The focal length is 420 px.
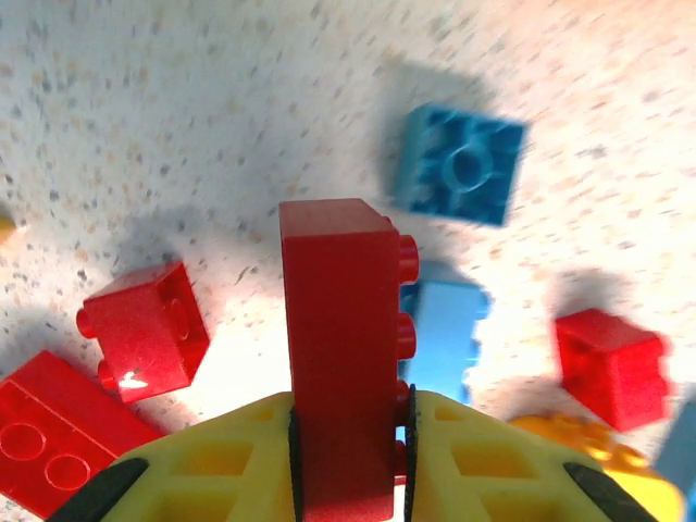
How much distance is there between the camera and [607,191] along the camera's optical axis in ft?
0.512

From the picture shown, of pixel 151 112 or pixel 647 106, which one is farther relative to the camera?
pixel 647 106

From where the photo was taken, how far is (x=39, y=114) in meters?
0.126

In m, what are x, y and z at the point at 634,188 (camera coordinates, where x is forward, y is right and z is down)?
(0.157, 0.108, -0.027)

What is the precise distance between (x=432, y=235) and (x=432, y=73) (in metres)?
0.054

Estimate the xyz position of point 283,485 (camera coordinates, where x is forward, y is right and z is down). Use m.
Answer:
(0.066, -0.010, 0.035)

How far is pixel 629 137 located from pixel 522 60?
0.165ft

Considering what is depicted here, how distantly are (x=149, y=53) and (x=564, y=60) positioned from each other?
0.445 ft

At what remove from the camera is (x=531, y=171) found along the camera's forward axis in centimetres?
15.0

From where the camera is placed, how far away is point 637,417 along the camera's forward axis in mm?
142

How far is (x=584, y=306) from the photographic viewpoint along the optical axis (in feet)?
0.542

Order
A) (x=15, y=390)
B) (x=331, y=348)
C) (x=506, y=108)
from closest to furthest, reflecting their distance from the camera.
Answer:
(x=331, y=348) → (x=15, y=390) → (x=506, y=108)

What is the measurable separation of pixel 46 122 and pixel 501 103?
0.477ft

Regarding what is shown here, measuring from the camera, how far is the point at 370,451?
8.3cm

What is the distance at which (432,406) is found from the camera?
8.1 cm

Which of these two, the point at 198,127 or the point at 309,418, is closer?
the point at 309,418

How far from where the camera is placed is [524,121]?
14.6 centimetres

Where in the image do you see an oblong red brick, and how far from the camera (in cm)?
(338, 314), 7.4 cm
